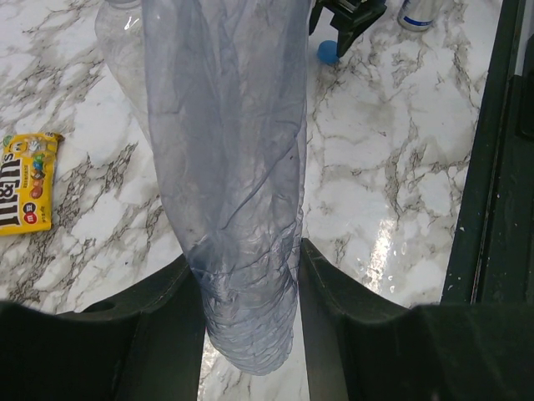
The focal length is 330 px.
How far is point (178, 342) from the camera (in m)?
0.072
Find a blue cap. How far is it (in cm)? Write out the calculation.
Location: (327, 52)
Endpoints: (328, 40), (328, 63)
Size in the image = 63 - 40 = 23 px
Real size ~ 3.3 cm
Depth = focal length * real size / size in the image = 330 * 3.3 / 23 = 47.3 cm
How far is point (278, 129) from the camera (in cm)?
8.9
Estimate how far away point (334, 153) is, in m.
0.393
